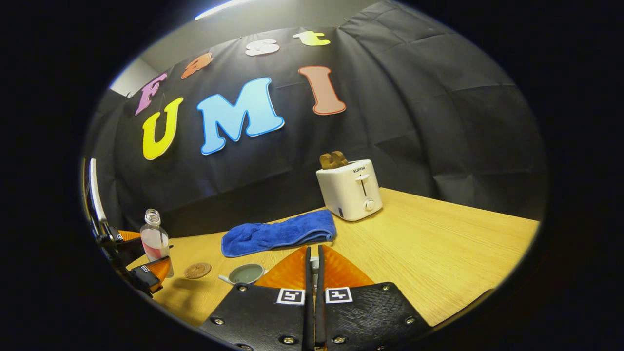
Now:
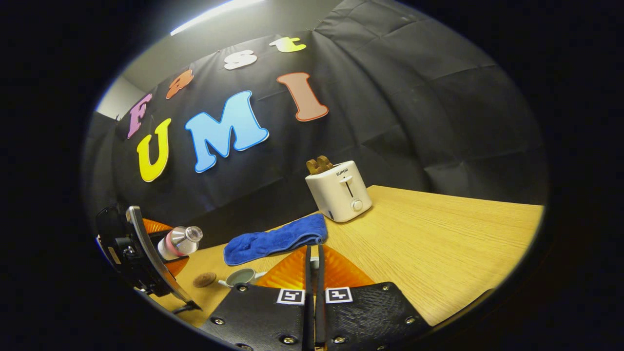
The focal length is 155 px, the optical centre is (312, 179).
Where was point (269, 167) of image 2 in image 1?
[279, 157]
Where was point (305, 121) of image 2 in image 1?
[322, 115]
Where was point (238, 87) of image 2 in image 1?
[257, 73]
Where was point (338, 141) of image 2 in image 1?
[352, 139]
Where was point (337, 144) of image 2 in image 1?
[350, 142]
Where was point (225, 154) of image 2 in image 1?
[235, 138]
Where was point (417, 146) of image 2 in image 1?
[429, 154]
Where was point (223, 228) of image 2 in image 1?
[222, 215]
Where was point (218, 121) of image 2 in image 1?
[233, 104]
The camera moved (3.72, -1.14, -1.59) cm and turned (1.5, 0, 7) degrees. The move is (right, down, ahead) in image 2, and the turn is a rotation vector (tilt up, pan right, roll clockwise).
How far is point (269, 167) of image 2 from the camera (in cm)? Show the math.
In image 1: (279, 157)
Lens distortion: small
Corrected for the turn = (279, 157) rotated by (-1.5, 0, -7) degrees = (277, 165)
Disparity in x = 277 − 269 = 8 px, too small to triangulate
Depth by eye ≈ 62.3 cm
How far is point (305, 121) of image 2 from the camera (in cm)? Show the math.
In image 1: (322, 115)
Lens distortion: too large to triangulate
Depth by eye ≈ 67.1 cm
